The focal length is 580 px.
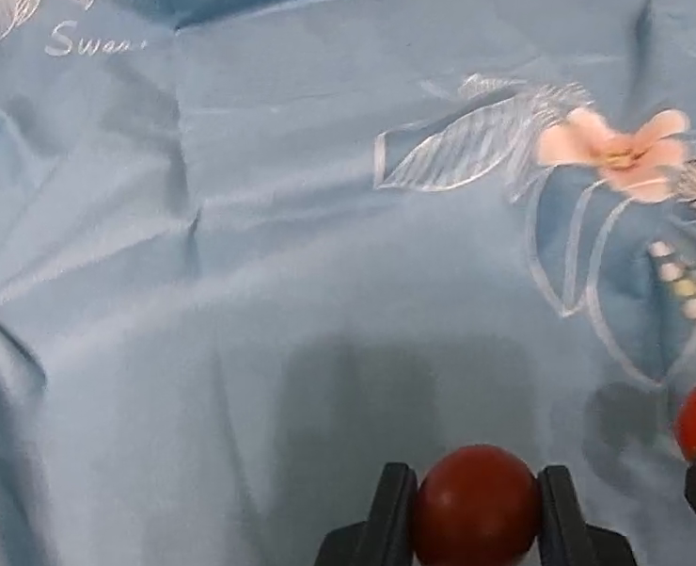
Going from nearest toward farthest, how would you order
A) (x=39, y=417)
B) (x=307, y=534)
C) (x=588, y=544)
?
1. (x=588, y=544)
2. (x=307, y=534)
3. (x=39, y=417)

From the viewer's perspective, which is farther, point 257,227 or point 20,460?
point 257,227

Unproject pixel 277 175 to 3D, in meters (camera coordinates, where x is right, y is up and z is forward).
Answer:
(-0.032, 0.046, 0.249)

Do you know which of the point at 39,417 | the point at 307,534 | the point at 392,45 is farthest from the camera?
the point at 392,45

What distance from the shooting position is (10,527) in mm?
163

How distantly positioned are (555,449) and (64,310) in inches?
8.04

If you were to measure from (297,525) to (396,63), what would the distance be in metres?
0.289

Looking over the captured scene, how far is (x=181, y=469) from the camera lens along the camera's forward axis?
0.194 m

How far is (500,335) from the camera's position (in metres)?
0.222

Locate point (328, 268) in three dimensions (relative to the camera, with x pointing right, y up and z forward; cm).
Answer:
(-0.8, 0.6, 24.6)

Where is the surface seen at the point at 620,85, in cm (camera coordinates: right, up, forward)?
(17.2, 13.5, 33.5)

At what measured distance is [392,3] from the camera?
0.432 metres

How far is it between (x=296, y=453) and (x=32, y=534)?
107 millimetres

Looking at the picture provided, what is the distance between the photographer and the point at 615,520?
0.550 ft

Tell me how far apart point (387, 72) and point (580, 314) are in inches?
8.07

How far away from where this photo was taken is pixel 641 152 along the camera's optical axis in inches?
10.28

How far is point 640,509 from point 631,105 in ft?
0.823

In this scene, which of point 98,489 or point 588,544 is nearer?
point 588,544

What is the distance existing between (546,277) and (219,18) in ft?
1.146

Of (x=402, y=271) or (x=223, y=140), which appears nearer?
(x=402, y=271)

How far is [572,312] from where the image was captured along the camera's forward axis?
0.746ft

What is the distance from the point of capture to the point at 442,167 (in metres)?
0.259

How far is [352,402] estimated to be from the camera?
20.8cm
